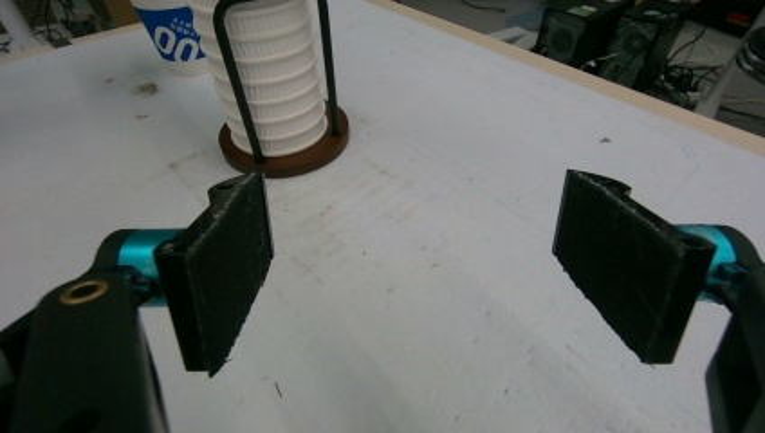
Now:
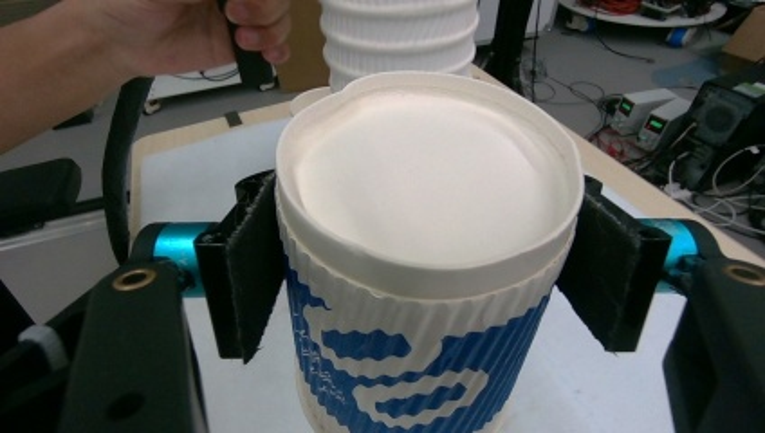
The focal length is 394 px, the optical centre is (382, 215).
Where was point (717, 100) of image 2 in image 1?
[557, 24]
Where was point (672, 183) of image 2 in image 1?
hidden
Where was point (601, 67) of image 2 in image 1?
[463, 19]
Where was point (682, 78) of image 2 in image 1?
[530, 22]
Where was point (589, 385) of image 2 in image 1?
[479, 172]
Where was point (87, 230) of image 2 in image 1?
out of view
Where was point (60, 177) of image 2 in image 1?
out of view
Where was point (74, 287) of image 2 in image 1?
out of view
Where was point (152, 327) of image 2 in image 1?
on the gripper
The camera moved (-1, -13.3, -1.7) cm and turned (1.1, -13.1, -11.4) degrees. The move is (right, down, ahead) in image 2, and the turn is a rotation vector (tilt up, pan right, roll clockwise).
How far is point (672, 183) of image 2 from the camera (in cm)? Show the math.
In image 1: hidden, so can't triangulate
Depth: about 146.8 cm
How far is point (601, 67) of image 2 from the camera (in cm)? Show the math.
In image 1: (463, 19)
Lens distortion: small
Corrected for the turn = (463, 19) rotated by (-1.1, 13.1, 11.4) degrees = (603, 42)
Parallax in y = 42 - 67 = -25 px
Pixels from centre = 42 - 215 = -173 px
Depth = (focal length * move down - pixels from centre * move ahead) / parallax = (394 * (-13.3) - (-173) * (-1.7)) / (-25) = (-5240.2 - 294.1) / (-25) = -5534.3 / (-25) = 221.4 cm
